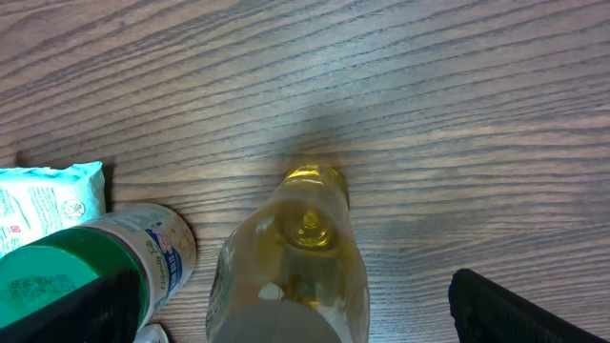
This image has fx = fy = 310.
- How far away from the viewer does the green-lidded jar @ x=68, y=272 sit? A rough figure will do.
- 13 centimetres.
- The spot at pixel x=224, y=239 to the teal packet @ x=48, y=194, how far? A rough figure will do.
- 11 centimetres.
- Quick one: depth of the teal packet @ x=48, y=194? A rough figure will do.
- 19 centimetres.
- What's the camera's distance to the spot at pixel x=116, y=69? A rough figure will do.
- 21 centimetres.
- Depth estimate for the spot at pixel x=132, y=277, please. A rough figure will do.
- 9 centimetres.
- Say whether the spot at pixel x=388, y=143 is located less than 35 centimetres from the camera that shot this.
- Yes.
